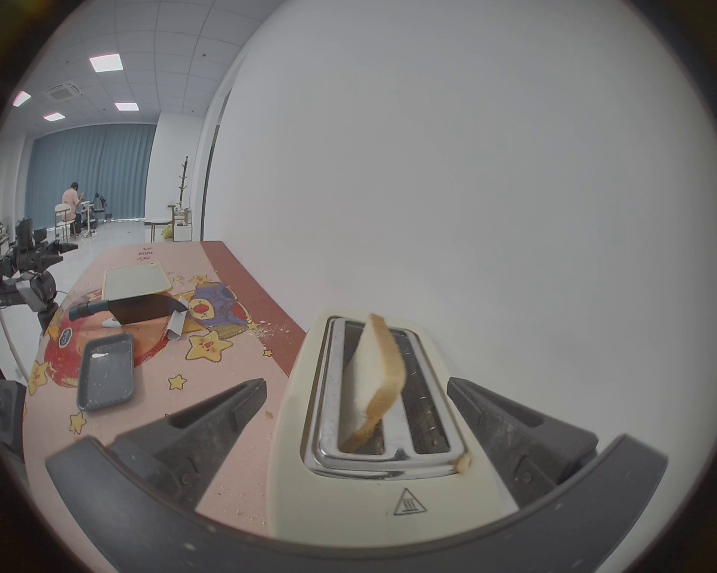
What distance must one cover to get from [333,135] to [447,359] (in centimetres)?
39.9

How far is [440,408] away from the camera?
11.7 cm

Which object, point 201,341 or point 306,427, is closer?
point 306,427

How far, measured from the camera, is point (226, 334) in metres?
0.33

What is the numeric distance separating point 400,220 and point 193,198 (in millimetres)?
3467

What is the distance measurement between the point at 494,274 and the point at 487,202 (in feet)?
0.24

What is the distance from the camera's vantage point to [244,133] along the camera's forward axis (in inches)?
24.24

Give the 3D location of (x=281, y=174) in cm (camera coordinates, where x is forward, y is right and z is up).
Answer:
(41.8, -19.0, 27.6)

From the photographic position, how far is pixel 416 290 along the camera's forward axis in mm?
229

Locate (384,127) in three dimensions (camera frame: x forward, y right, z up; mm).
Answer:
(229, 36, 227)

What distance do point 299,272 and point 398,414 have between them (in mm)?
340

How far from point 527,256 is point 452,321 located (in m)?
0.10

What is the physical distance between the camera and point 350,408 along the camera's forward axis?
4.26 inches

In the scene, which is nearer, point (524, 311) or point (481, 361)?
point (524, 311)

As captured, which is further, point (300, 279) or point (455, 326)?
point (300, 279)

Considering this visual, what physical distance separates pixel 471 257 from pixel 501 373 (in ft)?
0.43

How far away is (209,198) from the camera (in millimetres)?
1129

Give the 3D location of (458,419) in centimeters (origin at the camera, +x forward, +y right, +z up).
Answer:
(10.9, 6.9, -9.3)

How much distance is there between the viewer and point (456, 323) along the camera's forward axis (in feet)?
0.66

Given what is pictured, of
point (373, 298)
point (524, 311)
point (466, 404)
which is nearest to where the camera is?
point (466, 404)

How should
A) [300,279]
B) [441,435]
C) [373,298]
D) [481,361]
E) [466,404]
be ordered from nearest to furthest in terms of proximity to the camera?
1. [466,404]
2. [441,435]
3. [481,361]
4. [373,298]
5. [300,279]

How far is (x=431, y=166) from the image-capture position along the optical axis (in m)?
0.20

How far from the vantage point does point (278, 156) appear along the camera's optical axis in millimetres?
428
